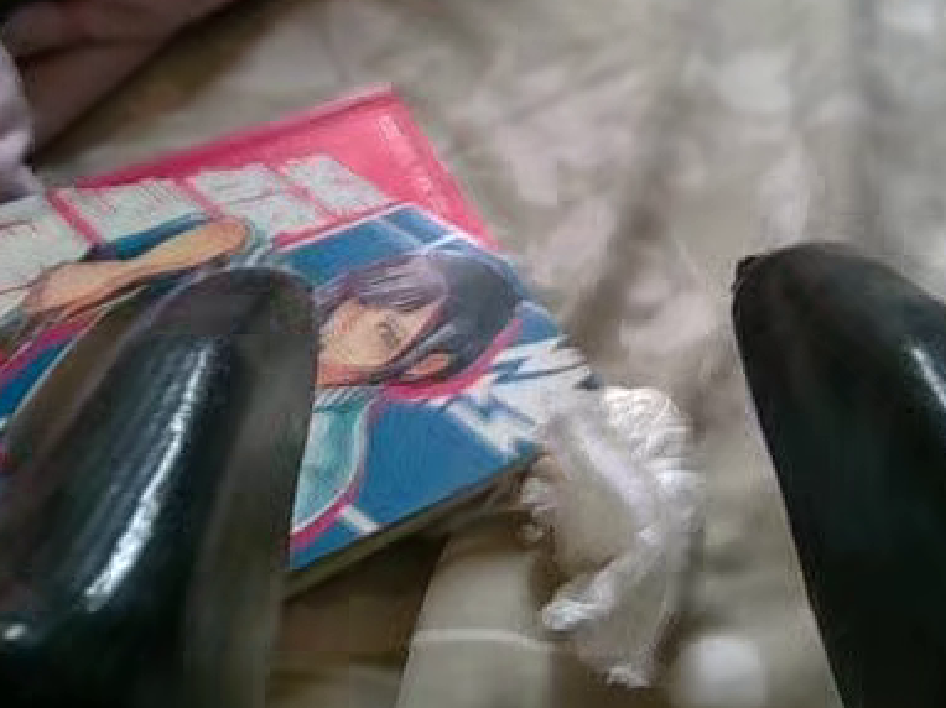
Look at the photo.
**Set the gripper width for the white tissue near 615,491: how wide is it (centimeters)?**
3.3 centimetres

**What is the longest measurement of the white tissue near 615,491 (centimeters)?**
6.9 centimetres

